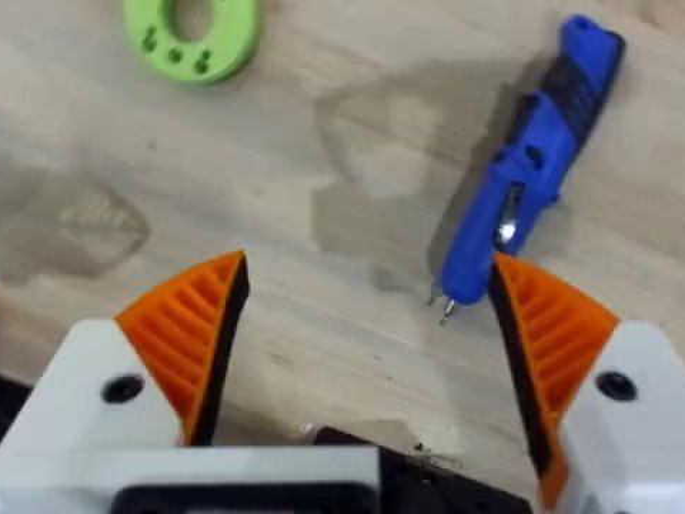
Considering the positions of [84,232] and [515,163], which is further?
[84,232]

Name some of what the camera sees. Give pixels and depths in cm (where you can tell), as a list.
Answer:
- blue screwdriver [530, 159]: 33.4 cm
- bright green ring disc [191, 22]

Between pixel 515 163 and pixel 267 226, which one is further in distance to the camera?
pixel 267 226

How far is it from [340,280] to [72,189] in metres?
0.220

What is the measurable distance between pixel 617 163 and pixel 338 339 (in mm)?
247

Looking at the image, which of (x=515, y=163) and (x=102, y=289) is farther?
(x=102, y=289)

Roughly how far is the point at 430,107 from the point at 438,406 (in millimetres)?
241

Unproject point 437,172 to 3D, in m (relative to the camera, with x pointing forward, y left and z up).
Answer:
(0.379, -0.069, 0.062)

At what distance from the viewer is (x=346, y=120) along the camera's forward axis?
374 mm

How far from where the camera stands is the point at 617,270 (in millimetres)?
387

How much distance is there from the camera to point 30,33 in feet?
1.241

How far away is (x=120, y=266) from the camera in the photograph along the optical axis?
42.6 centimetres

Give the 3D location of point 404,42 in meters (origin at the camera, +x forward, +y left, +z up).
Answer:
(0.355, -0.043, 0.148)

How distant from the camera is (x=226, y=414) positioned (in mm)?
457

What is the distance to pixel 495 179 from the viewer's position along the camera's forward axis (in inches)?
13.47

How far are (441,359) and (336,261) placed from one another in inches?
4.63

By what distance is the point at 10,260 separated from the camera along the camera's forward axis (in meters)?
0.434

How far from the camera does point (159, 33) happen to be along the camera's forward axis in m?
0.351
